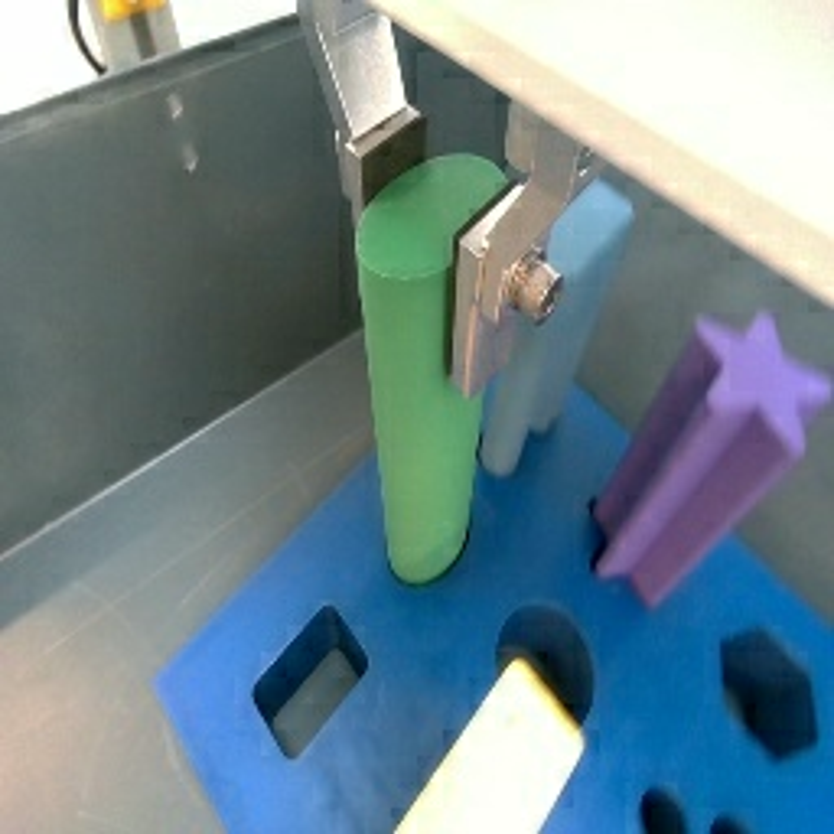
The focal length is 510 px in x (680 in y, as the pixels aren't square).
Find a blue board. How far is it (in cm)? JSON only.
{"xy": [662, 718], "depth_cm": 21.2}
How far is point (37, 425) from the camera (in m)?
0.268
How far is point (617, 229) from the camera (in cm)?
19.3
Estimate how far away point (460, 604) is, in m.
0.230
